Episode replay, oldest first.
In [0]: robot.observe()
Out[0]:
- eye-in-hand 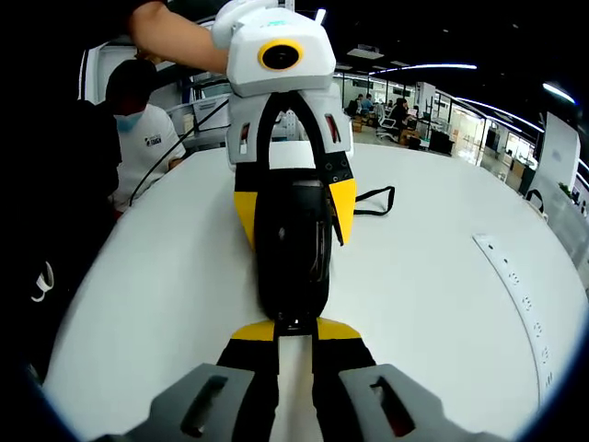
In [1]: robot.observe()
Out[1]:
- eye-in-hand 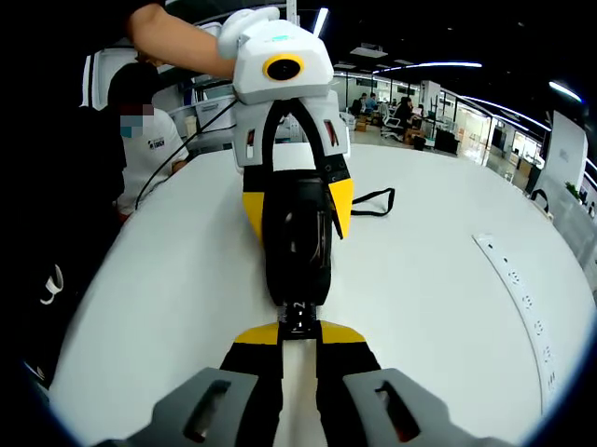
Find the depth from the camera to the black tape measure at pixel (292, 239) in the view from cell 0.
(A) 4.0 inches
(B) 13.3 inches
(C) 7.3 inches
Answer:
(A) 4.0 inches
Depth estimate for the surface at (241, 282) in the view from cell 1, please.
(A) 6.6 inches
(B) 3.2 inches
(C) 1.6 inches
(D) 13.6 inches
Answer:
(A) 6.6 inches
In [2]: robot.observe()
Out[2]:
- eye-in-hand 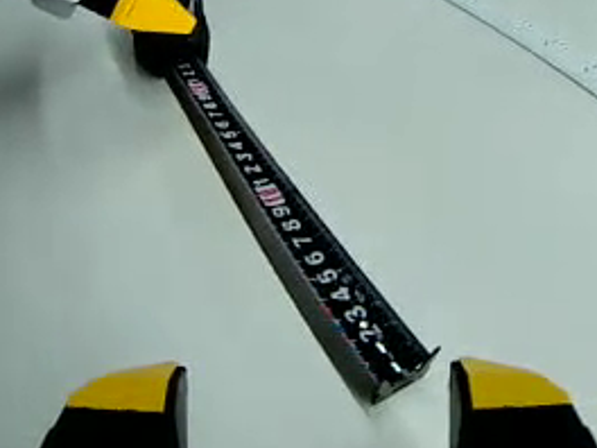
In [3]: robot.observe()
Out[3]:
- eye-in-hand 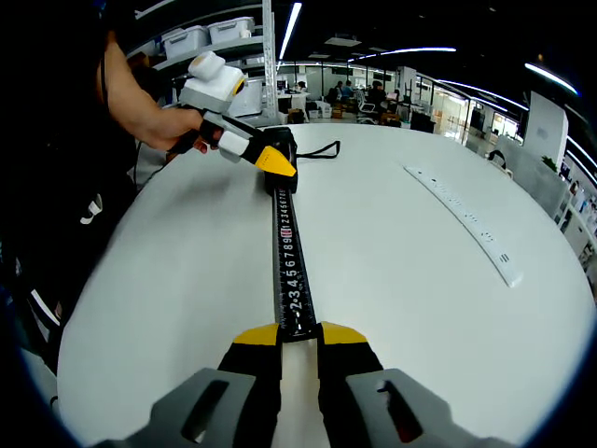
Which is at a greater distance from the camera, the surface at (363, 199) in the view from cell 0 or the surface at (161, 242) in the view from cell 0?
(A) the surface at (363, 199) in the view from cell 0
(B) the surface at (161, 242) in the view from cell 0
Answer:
(A) the surface at (363, 199) in the view from cell 0
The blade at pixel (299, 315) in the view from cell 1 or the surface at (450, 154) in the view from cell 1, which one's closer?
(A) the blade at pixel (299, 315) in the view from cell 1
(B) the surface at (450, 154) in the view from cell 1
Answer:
(A) the blade at pixel (299, 315) in the view from cell 1
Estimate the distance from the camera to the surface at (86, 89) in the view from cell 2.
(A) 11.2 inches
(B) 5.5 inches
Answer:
(A) 11.2 inches
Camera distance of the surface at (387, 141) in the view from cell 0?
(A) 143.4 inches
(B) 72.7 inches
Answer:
(A) 143.4 inches
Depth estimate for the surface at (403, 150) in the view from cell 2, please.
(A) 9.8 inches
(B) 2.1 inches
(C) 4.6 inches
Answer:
(A) 9.8 inches
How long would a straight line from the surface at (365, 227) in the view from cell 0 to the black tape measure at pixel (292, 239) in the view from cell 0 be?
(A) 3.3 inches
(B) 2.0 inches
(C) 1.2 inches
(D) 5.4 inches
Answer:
(D) 5.4 inches
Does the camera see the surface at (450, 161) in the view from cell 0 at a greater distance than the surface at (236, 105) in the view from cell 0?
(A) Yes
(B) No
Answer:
(A) Yes
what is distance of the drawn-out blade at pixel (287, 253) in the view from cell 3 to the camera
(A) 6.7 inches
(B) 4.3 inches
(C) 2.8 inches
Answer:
(A) 6.7 inches
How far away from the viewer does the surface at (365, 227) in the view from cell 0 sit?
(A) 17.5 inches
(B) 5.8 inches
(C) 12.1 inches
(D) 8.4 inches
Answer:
(D) 8.4 inches
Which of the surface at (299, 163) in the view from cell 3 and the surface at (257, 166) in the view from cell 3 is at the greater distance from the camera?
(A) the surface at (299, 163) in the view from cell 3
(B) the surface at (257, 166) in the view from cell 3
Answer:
(A) the surface at (299, 163) in the view from cell 3
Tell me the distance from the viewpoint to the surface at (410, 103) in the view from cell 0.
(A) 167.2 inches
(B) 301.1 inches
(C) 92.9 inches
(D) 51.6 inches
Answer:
(A) 167.2 inches
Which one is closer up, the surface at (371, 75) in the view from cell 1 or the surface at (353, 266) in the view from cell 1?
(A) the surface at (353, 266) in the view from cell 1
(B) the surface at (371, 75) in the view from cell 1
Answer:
(A) the surface at (353, 266) in the view from cell 1
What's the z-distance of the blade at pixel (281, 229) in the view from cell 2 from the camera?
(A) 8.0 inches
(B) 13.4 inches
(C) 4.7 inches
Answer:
(A) 8.0 inches
